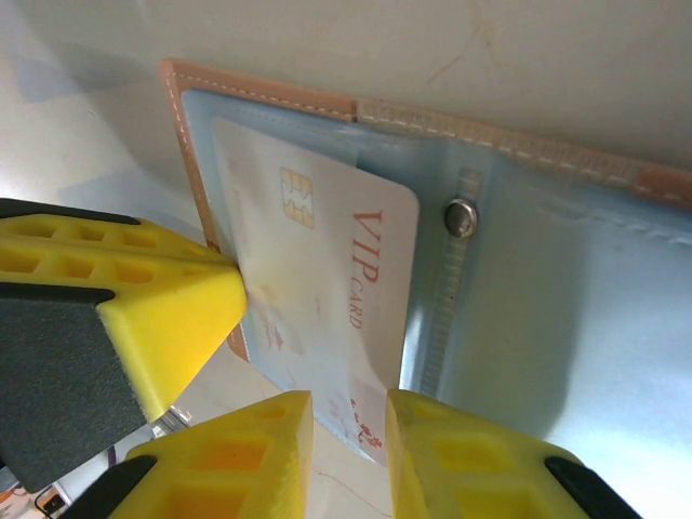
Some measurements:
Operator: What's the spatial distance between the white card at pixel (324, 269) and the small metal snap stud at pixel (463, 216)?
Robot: ~36 mm
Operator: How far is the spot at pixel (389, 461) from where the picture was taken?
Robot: ~89 mm
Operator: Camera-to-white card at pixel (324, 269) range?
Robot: ~97 mm
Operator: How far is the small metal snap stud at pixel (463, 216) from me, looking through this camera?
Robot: ~72 mm
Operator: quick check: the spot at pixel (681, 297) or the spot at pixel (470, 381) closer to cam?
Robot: the spot at pixel (681, 297)
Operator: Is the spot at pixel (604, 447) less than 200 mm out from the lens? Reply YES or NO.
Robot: YES
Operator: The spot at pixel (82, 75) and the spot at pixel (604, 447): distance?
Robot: ~180 mm
